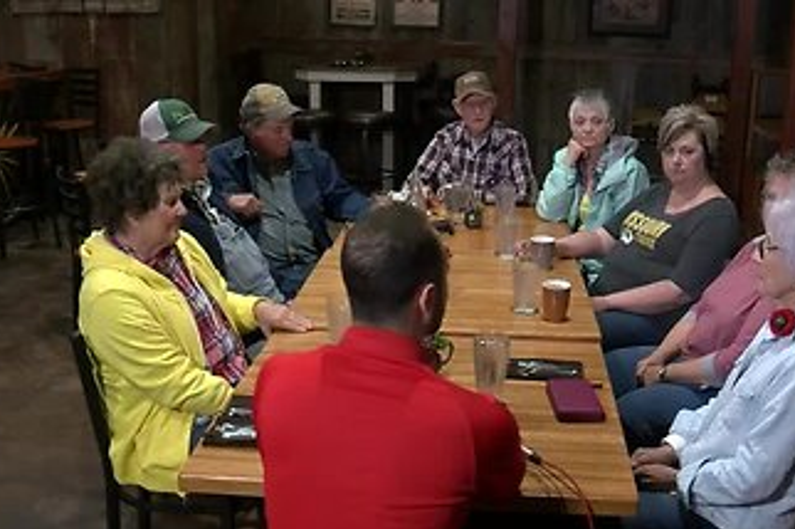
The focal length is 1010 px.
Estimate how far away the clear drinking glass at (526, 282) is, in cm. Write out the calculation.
Edge pixels: (527, 257), (527, 315)
Actual size ≈ 15.7 cm
Apparent size = 315 - 257 = 58 px
Distance from the camera = focal length · actual size / apparent size = 1010 · 15.7 / 58 = 273.4 cm
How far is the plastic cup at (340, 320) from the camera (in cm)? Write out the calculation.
Edge pixels: (336, 295), (339, 338)
Actual size ≈ 10.5 cm
Apparent size = √((339 - 336)² + (338 - 295)²) = 43 px
Distance from the camera = focal length · actual size / apparent size = 1010 · 10.5 / 43 = 246.6 cm
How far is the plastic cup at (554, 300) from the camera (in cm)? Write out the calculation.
Edge pixels: (556, 278), (556, 323)
Actual size ≈ 11.7 cm
Apparent size = 323 - 278 = 45 px
Distance from the camera = focal length · actual size / apparent size = 1010 · 11.7 / 45 = 262.6 cm
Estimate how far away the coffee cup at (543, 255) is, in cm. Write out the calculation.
Edge pixels: (543, 235), (543, 269)
Actual size ≈ 10.8 cm
Apparent size = 269 - 235 = 34 px
Distance from the camera = focal length · actual size / apparent size = 1010 · 10.8 / 34 = 320.8 cm
